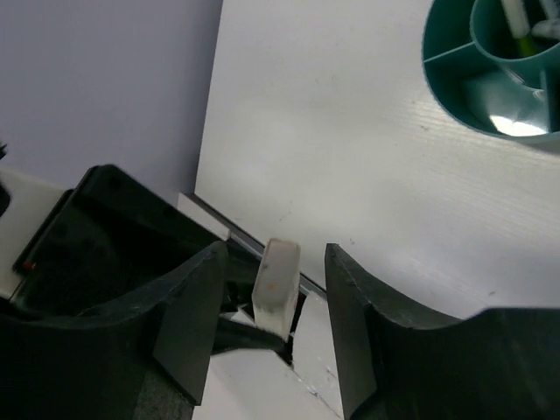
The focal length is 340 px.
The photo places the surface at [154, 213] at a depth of 186 mm.
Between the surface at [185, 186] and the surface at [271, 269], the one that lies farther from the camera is the surface at [185, 186].
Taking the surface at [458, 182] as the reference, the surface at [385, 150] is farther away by 56 mm.
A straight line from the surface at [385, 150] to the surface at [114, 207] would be 307 mm long.
